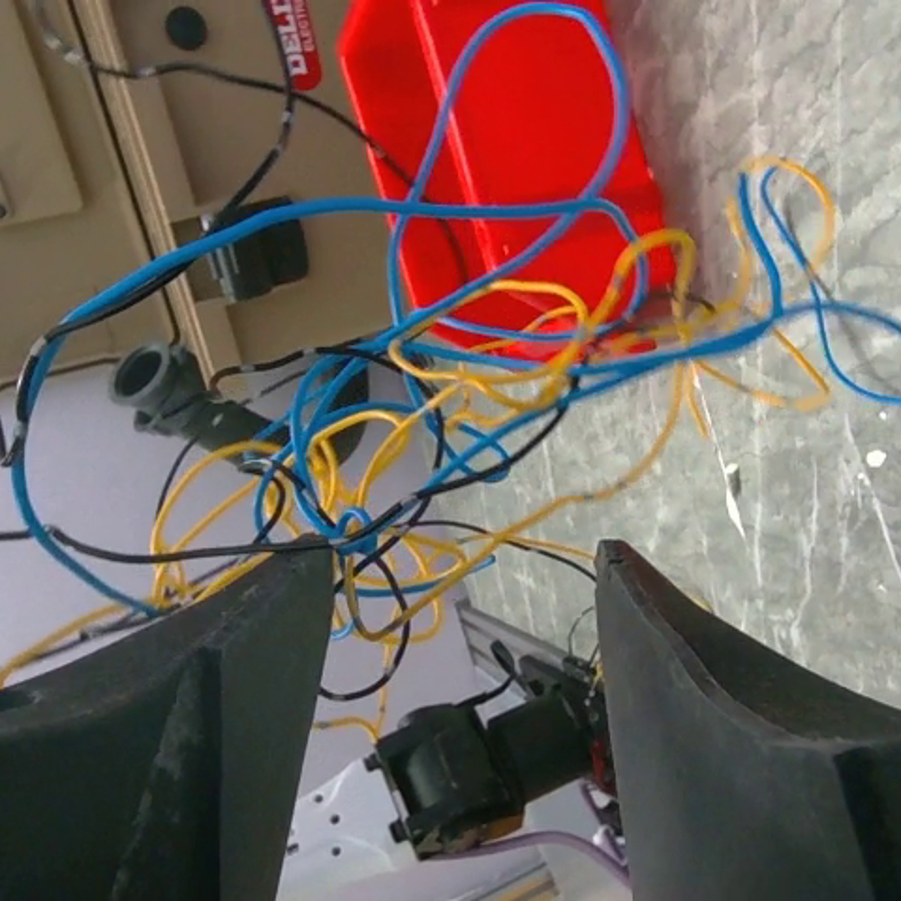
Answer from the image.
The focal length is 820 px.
The small red bin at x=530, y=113 — left of the gripper or not? (yes/no)
=> No
How far in front of the tool tip does the small red bin sit along the approach axis, ignoring sideways offset? Use mm. Just the number.
=> 203
